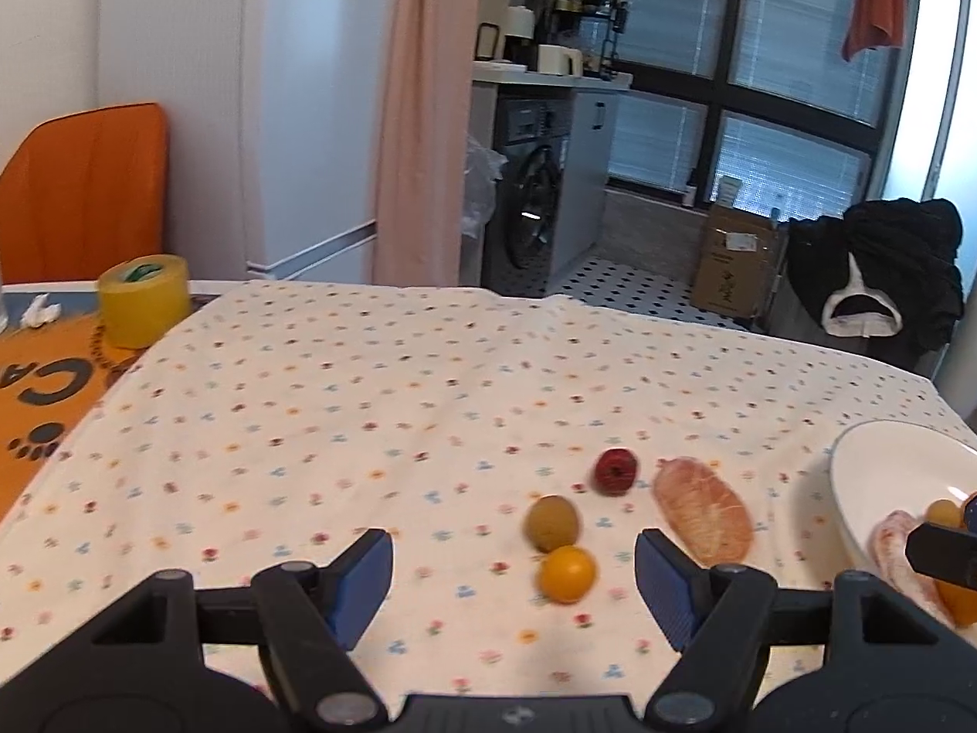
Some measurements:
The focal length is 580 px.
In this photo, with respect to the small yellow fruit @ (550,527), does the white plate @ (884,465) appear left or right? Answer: Right.
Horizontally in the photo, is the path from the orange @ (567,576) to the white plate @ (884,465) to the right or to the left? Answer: Right.
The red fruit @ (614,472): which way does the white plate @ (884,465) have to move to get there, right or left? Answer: Left.
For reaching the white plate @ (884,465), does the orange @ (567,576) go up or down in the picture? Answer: Up.
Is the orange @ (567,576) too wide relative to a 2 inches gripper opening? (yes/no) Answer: No.
